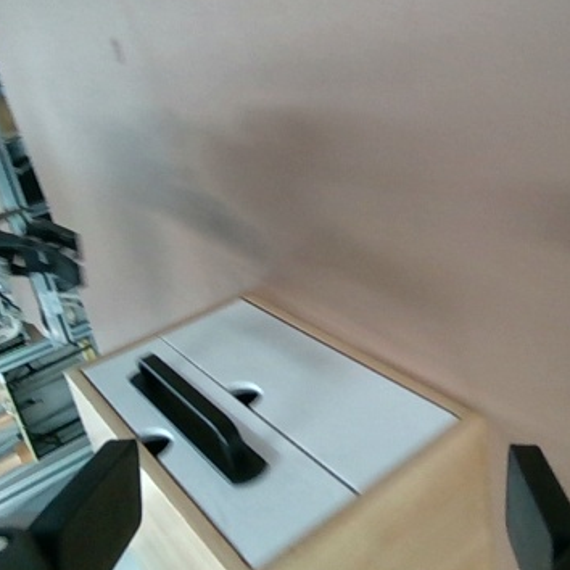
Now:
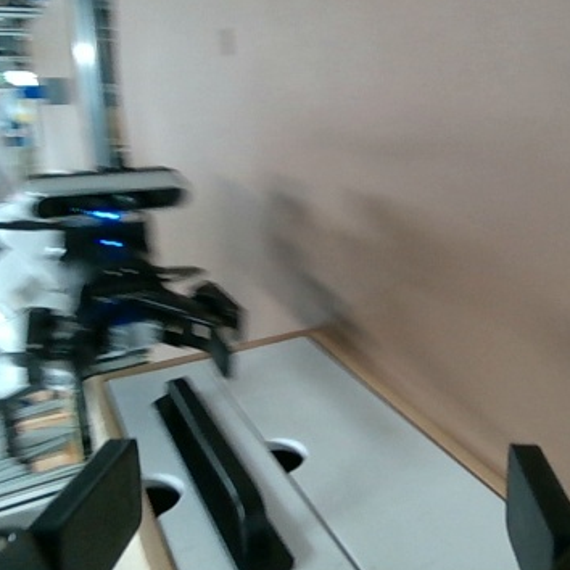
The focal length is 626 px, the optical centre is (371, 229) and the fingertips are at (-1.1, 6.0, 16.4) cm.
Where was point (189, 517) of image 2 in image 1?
[182, 453]
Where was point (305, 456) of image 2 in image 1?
[258, 392]
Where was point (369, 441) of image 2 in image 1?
[309, 370]
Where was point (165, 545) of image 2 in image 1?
[169, 474]
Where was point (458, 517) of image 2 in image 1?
[379, 409]
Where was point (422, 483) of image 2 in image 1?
[352, 392]
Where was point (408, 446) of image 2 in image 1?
[339, 368]
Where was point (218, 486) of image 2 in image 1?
[201, 426]
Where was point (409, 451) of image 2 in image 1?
[340, 372]
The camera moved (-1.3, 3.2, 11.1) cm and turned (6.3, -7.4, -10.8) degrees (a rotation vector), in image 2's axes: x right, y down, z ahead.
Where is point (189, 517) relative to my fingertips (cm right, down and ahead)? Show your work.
Match in image 1: (182, 453)
Lens distortion: small, but the parallax is too slight for a reliable depth
Depth ≈ 34.8 cm
Right of the camera ≈ -10.2 cm
Down from the camera ≈ 16.2 cm
From the fingertips = (right, down, depth) - fingertips = (-10.2, 16.2, 34.8) - (-1.1, 6.0, 16.4) = (-9.1, 10.2, 18.4) cm
Between the fingers? no
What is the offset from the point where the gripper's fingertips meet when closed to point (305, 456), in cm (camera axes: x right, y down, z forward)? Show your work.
Match in image 1: (258, 392)
Lens distortion: small
Corrected for the turn = (258, 392) rotated by (-6.3, 7.4, 10.8) degrees = (302, 447)
Shift in y = 447 - 456 = -9 px, too small to triangulate
Depth ≈ 40.6 cm
Right of the camera = (x - centre x) × depth / focal length = (305 - 371) × 40.6 / 626 = -4.3 cm
Down from the camera = (y - centre y) × depth / focal length = (456 - 229) × 40.6 / 626 = 14.7 cm
From the fingertips = (right, down, depth) - fingertips = (-4.3, 14.7, 40.6) - (-1.1, 6.0, 16.4) = (-3.2, 8.7, 24.2) cm
Between the fingers? no
